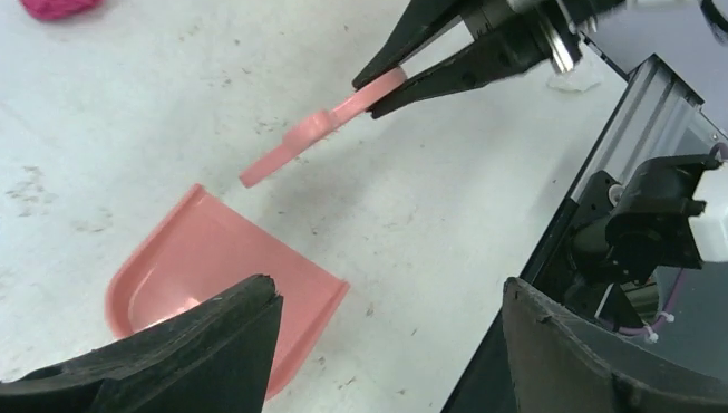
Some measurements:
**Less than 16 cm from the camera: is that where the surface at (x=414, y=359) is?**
no

